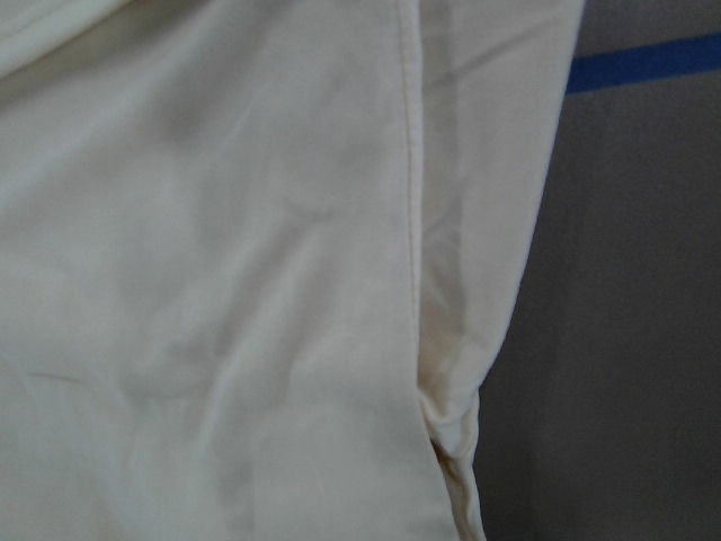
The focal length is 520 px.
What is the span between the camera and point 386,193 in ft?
0.54

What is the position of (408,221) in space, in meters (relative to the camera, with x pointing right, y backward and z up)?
(0.014, -0.161, 0.015)

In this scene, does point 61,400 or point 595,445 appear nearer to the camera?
point 595,445

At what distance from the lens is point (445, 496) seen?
170 millimetres

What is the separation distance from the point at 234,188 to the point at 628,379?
0.453ft

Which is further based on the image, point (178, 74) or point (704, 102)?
point (178, 74)

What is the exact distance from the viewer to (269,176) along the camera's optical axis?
0.17 m

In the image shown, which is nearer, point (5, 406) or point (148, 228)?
point (148, 228)

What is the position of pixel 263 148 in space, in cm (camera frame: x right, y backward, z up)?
(-3.3, -17.3, 4.0)

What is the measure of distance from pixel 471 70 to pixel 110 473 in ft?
0.62

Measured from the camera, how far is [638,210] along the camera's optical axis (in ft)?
0.50

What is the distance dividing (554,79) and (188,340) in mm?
144

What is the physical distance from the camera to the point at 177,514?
0.19 metres

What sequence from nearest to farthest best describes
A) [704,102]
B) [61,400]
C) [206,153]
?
[704,102]
[206,153]
[61,400]

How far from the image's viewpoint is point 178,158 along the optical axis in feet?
0.59

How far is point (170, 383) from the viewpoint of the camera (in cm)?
18.6

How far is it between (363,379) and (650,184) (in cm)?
10.4

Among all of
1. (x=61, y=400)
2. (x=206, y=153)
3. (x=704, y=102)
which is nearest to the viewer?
(x=704, y=102)

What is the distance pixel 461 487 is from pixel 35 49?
8.49 inches

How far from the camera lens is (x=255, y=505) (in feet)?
0.60

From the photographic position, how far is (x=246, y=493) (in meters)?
0.18

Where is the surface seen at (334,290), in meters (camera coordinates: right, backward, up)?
(-0.009, -0.170, -0.007)

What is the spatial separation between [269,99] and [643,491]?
170mm
